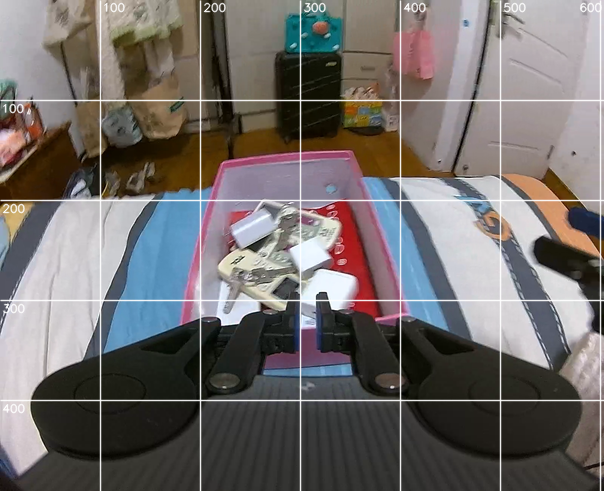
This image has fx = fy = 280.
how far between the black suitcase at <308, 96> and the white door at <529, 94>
It comes to 1.206 m.
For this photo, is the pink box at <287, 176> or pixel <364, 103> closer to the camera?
The pink box at <287, 176>, by the look of it.
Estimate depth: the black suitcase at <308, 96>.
Estimated at 1.387 m.
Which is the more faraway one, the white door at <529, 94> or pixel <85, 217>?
I'd go with the white door at <529, 94>.
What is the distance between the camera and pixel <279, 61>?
Somewhere near 1.227 m.
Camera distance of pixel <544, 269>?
Depth: 0.357 m.
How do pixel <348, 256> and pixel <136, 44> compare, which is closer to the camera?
Pixel <348, 256>.
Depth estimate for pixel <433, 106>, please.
Its depth is about 1.228 m.
